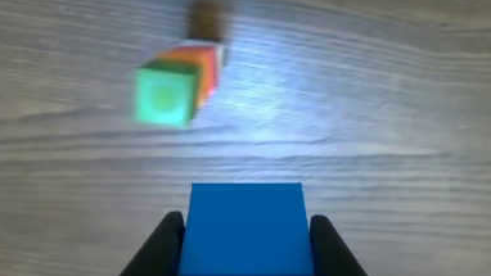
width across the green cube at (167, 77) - 3 centimeters
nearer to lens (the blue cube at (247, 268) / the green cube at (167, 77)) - the blue cube
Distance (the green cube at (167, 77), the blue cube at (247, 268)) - 13 centimeters
